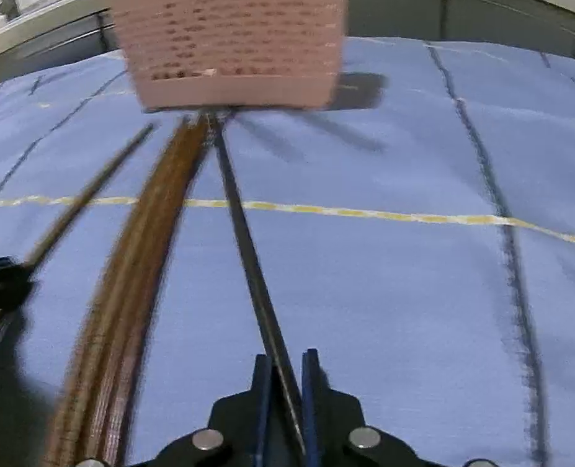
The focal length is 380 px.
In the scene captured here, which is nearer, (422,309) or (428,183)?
(422,309)

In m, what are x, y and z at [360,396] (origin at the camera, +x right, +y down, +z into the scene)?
(0.024, 0.053, 0.116)

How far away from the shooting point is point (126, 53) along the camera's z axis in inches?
9.60

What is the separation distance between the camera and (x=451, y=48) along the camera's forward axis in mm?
377

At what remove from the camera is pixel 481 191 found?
17.8 centimetres

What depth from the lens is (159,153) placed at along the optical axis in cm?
22.8

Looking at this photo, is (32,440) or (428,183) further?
(428,183)

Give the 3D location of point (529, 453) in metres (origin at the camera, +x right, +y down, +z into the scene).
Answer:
(0.080, 0.069, 0.091)

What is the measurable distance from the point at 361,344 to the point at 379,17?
811mm

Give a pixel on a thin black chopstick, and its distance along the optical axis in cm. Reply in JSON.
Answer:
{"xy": [242, 235], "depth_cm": 17.2}

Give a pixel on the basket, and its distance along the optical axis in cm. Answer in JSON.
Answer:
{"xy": [235, 35], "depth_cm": 22.3}

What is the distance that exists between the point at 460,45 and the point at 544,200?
30.8cm

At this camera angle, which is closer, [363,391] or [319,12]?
[363,391]

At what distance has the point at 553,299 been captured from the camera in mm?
131

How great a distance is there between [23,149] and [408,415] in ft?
1.09

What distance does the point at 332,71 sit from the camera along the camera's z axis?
234mm

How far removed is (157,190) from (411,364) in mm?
151

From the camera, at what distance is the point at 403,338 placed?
129 mm

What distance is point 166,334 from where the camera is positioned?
13.8 cm
